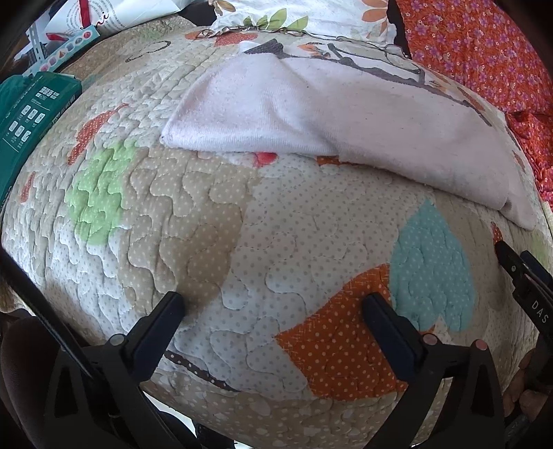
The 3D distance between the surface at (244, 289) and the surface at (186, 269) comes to 3.4 centimeters.
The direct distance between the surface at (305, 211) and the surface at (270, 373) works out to 9.4 centimeters.
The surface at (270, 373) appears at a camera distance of 9.4 centimeters.
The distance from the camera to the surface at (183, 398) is 9.2 centimeters.
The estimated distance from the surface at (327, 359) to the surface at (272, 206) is 9.1 centimeters.
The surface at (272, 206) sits 12.3 centimeters from the camera.
